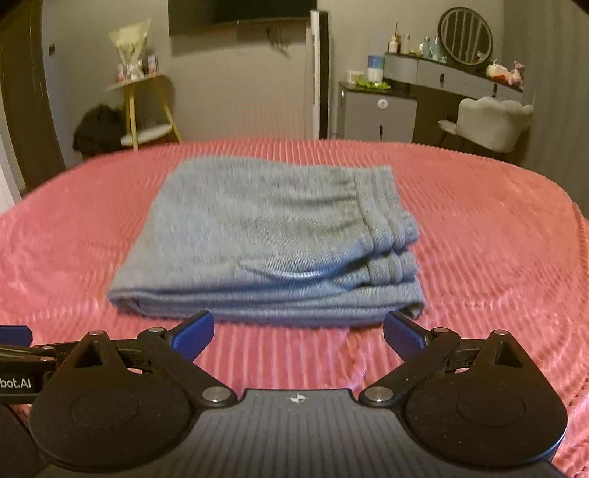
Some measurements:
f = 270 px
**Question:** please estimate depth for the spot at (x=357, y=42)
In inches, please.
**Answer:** 52.8 inches.

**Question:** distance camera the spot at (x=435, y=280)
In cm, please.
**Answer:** 28.8 centimetres.

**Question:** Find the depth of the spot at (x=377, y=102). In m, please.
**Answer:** 1.294 metres.

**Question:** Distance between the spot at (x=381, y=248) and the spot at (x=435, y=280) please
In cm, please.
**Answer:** 9.6 centimetres.

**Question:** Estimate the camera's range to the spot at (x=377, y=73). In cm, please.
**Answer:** 141.3 centimetres.

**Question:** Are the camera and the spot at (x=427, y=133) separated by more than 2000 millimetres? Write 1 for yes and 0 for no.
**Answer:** 0

